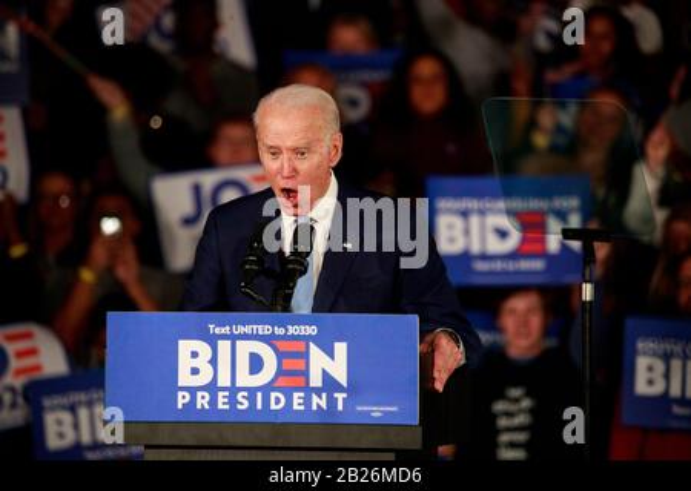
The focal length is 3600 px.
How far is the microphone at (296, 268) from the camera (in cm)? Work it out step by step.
Edge pixels: (298, 226), (278, 311)
Real size across the view ≈ 20.1 cm
Apparent size = √((298 - 278)² + (311 - 226)²) = 87 px
Distance = focal length · real size / apparent size = 3600 · 20.1 / 87 = 831.7 cm
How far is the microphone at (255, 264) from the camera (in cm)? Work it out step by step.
Edge pixels: (260, 222), (264, 306)
Real size across the view ≈ 19.3 cm
Apparent size = √((264 - 260)² + (306 - 222)²) = 84 px
Distance = focal length · real size / apparent size = 3600 · 19.3 / 84 = 827.1 cm
